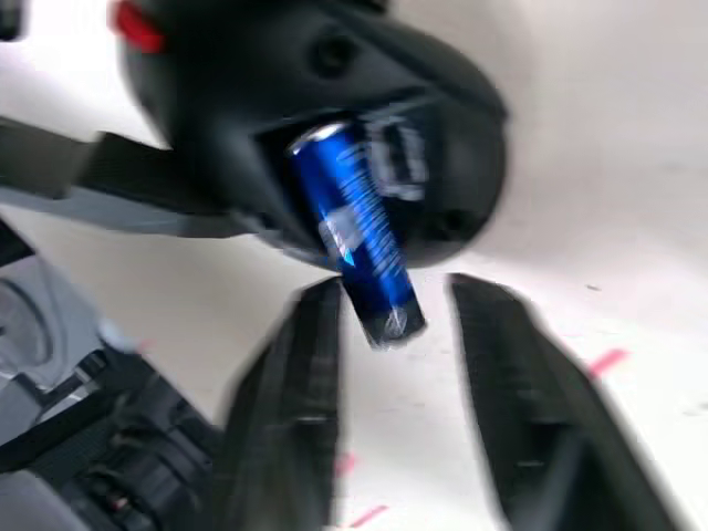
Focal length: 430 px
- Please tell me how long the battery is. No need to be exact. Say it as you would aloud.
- Five centimetres
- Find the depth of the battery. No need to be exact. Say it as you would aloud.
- Eight centimetres
